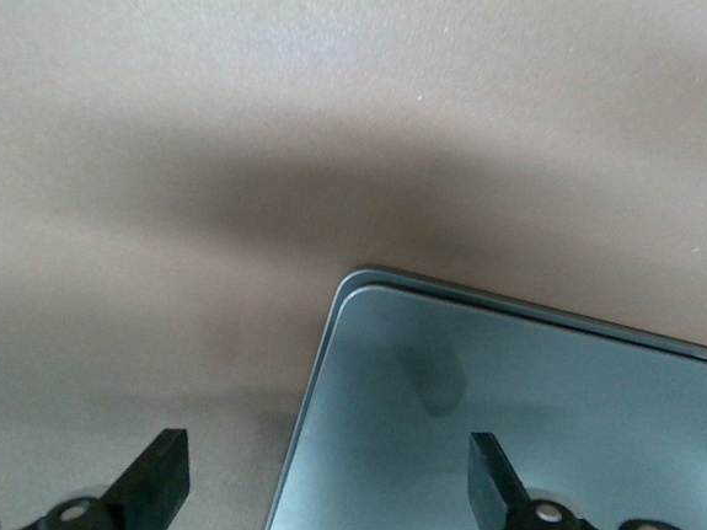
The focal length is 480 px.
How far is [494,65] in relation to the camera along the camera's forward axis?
0.421 feet

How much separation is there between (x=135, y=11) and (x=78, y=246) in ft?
0.217

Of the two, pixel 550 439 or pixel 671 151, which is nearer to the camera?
pixel 671 151

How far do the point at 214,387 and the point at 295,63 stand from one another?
10.4 centimetres

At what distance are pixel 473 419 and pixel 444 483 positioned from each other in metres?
0.030

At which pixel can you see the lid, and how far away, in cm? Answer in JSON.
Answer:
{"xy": [515, 378], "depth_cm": 16.0}

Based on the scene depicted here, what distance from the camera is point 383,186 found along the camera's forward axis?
13.8 cm

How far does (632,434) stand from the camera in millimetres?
174

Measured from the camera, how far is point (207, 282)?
5.69 inches

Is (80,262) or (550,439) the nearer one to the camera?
(80,262)

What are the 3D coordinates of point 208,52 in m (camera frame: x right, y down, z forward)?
(-0.037, -0.055, 0.122)

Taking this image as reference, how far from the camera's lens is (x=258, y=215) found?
139 mm

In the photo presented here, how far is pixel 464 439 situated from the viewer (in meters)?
0.168

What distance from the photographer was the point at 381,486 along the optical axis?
0.173 meters

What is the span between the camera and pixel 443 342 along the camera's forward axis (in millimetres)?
153

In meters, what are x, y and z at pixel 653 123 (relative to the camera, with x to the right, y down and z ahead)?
(0.088, -0.042, 0.137)

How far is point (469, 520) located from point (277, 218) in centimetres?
13.7

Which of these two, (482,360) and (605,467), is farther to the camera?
(605,467)
